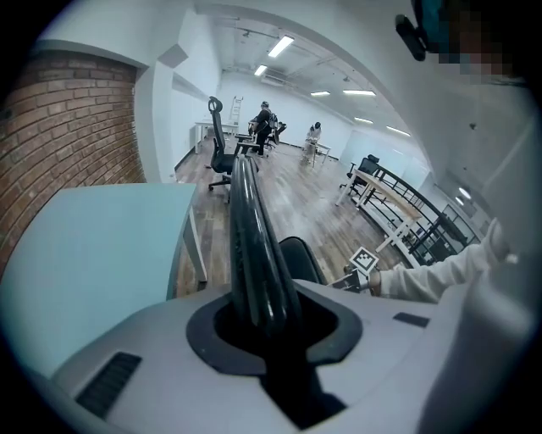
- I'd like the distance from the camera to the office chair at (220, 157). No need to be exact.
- Roughly 135 cm.
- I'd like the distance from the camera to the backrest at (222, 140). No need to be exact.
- Roughly 129 cm.
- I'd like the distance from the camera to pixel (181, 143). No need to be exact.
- Roughly 206 cm.
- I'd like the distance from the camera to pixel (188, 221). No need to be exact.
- Roughly 45 cm.
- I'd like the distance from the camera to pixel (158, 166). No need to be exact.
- Roughly 106 cm.
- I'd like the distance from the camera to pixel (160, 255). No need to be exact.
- Roughly 21 cm.
